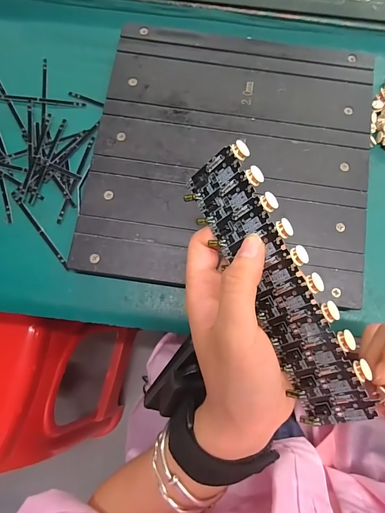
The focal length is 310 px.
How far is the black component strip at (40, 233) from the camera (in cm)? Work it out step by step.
Edges: (13, 192), (66, 266)
Real span ≈ 7.6 cm
Span in pixels = √((66 − 13)² + (266 − 192)²) = 91 px
Distance from the camera = focal length × real span ÷ span in pixels = 310 × 7.6 ÷ 91 = 25.9 cm
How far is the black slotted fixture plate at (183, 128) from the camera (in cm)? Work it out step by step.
Edges: (93, 148), (367, 187)
Real span ≈ 23.6 cm
Span in pixels = √((367 − 93)² + (187 − 148)²) = 277 px
Distance from the camera = focal length × real span ÷ span in pixels = 310 × 23.6 ÷ 277 = 26.4 cm
